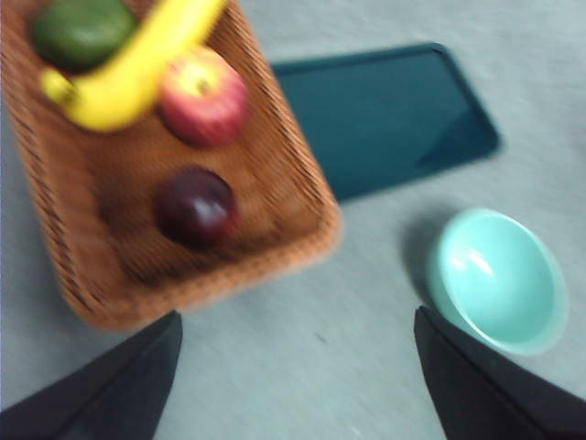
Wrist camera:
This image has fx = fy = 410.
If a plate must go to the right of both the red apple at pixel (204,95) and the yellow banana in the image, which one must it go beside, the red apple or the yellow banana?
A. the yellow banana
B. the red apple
B. the red apple
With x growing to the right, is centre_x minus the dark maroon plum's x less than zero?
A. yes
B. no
B. no
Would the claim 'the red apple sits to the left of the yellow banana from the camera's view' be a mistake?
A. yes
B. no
A. yes
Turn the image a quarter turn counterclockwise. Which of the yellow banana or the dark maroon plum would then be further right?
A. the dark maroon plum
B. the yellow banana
A. the dark maroon plum
